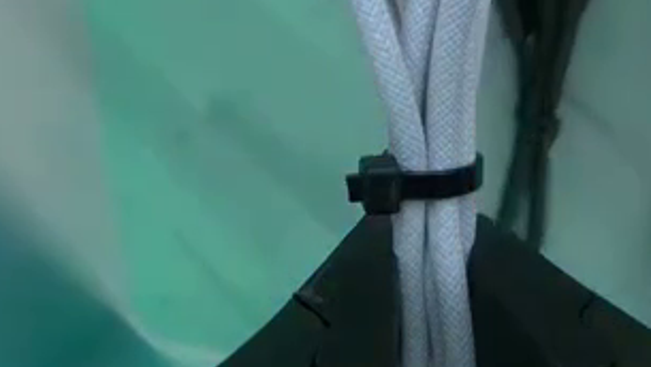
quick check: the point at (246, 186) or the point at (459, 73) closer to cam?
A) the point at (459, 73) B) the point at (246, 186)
A) the point at (459, 73)

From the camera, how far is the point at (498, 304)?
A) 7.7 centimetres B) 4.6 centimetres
A) 7.7 centimetres

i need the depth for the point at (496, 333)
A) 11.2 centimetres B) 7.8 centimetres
B) 7.8 centimetres

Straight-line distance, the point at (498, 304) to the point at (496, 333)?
0.4 centimetres

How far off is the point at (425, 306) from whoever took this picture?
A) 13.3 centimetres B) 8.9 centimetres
B) 8.9 centimetres

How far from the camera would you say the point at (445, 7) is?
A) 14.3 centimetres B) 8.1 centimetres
B) 8.1 centimetres

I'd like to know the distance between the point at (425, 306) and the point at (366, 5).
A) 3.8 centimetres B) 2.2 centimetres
A) 3.8 centimetres

